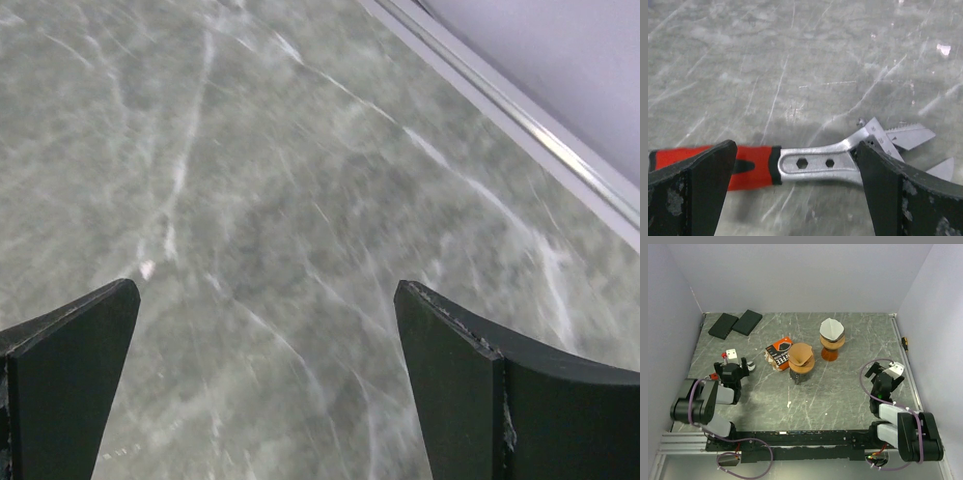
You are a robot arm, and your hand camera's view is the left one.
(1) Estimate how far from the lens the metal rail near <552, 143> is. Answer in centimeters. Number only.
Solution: 24.7
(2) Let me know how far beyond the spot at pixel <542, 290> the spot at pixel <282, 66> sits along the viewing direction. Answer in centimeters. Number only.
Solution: 6.7
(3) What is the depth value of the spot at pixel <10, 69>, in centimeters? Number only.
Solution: 29.1
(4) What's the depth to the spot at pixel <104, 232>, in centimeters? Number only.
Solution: 23.3
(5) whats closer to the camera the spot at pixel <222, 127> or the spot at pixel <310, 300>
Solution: spot at pixel <310, 300>
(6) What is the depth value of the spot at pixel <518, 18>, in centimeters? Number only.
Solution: 27.0
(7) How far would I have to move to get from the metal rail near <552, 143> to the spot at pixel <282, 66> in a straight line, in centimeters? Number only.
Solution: 15.9
